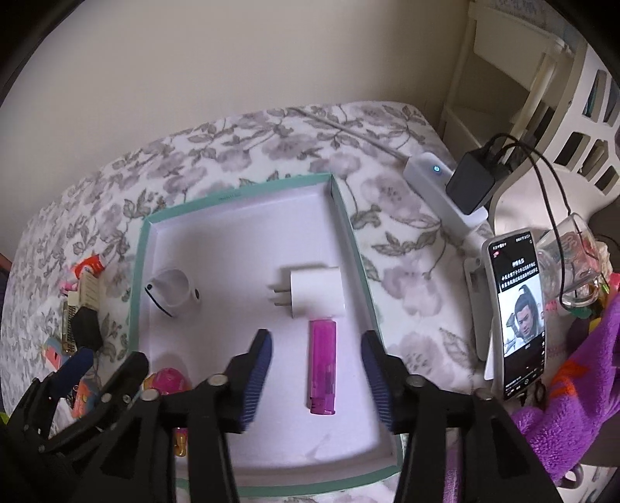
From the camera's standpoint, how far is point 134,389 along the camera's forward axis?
0.319 feet

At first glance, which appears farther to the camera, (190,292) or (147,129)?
(147,129)

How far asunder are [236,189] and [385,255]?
174 mm

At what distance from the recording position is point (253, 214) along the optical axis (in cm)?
25.8

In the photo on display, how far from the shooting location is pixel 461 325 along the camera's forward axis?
0.667ft

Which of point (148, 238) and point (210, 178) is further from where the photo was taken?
point (210, 178)

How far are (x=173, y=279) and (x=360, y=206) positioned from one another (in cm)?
22.1

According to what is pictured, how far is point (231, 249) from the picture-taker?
241 mm

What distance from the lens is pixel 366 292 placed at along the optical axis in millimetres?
197

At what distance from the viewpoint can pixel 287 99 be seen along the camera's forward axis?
1.182ft

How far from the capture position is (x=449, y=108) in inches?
14.02

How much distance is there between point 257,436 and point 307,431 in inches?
1.78

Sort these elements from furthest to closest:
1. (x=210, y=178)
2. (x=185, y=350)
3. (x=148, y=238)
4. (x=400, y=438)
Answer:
(x=210, y=178)
(x=148, y=238)
(x=185, y=350)
(x=400, y=438)

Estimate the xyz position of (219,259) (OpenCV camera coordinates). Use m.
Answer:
(-0.100, -0.014, 0.238)

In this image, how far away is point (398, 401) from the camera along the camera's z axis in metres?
0.07

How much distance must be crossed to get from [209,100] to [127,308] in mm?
381

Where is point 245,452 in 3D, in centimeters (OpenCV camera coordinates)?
(-6.2, 16.2, 16.4)
